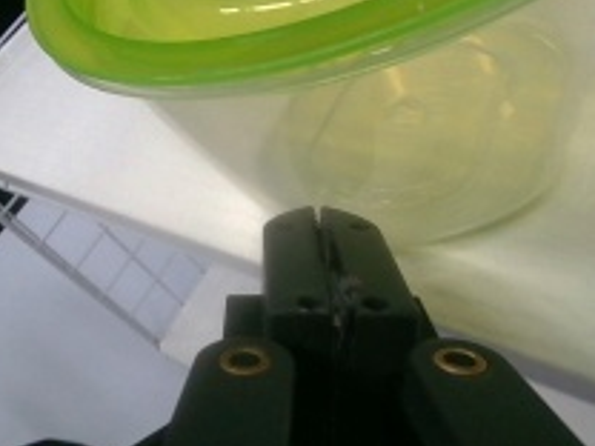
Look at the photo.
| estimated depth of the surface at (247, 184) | 15.3 centimeters |
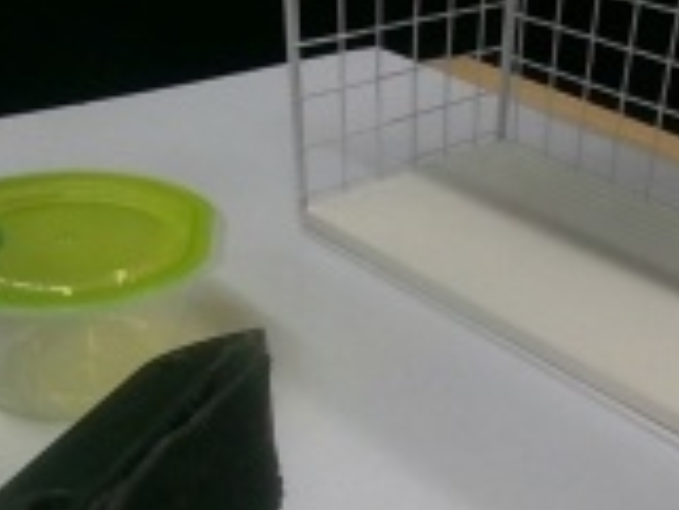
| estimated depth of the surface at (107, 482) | 7.1 centimeters |
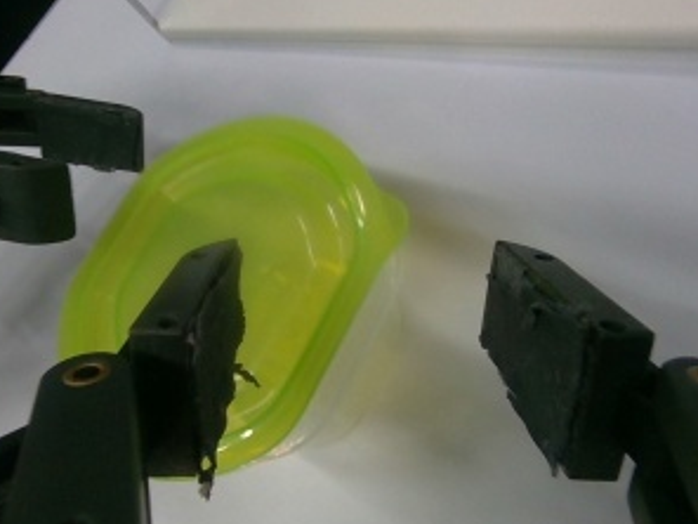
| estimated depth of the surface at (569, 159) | 17.5 centimeters |
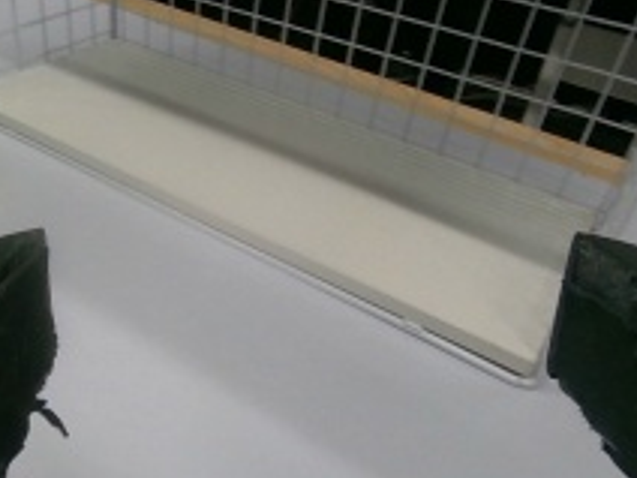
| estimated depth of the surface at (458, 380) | 30.4 centimeters |
